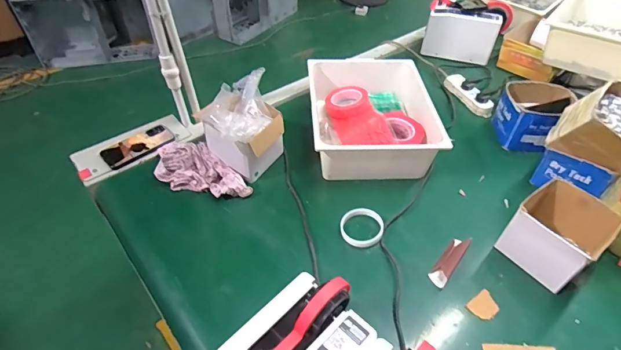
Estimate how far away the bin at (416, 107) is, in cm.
95.1
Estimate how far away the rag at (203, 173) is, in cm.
85.3
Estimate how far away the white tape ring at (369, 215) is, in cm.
76.9
